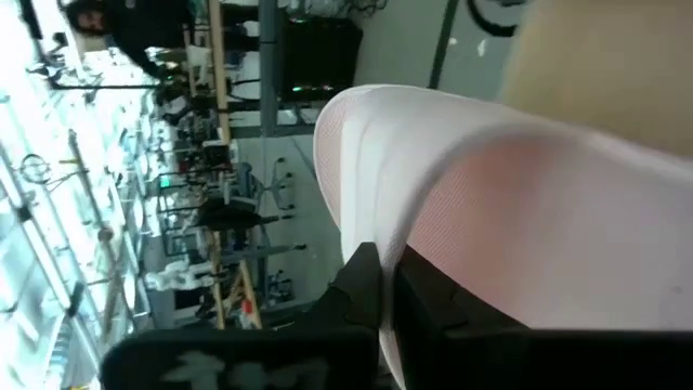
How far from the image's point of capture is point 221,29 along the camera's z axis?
196.3cm

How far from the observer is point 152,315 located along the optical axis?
4.952 m

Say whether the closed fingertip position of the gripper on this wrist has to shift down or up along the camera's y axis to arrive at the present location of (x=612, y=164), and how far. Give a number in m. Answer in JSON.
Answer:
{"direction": "up", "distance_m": 0.031}

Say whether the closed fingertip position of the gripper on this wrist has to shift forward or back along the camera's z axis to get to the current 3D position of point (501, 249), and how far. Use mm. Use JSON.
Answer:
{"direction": "forward", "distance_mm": 38}

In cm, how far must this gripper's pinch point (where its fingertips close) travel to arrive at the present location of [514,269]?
7.0

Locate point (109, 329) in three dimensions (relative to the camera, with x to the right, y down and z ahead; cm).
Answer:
(-323.4, 179.1, 470.7)

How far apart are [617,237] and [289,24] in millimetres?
2113

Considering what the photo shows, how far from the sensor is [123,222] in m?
4.716

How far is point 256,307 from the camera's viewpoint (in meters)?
2.442

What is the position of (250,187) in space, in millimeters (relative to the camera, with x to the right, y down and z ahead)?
(-1083, -111, 3897)

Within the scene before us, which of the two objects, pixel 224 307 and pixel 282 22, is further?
pixel 224 307

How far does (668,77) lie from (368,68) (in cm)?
202.3

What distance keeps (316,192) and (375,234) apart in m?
3.066

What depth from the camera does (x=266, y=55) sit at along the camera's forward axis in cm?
207.1

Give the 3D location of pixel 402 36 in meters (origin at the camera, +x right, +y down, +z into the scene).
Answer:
(0.268, -0.797, 1.720)

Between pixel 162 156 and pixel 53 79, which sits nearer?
pixel 53 79

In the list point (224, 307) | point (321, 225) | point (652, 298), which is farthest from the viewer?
point (224, 307)

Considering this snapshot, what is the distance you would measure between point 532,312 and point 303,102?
7.359 feet

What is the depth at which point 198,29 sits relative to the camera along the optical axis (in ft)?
7.179

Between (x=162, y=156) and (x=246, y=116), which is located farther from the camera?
(x=162, y=156)

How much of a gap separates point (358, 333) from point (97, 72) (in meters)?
3.755

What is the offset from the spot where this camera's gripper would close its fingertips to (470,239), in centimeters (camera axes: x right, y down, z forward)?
(4.1, -0.1, 3.9)

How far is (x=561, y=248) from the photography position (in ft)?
0.450

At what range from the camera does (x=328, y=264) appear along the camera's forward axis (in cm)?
309.5

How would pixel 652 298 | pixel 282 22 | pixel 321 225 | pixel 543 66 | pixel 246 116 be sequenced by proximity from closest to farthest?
pixel 652 298 → pixel 543 66 → pixel 282 22 → pixel 246 116 → pixel 321 225

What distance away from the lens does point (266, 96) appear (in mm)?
2278

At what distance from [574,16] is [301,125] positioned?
244.6 centimetres
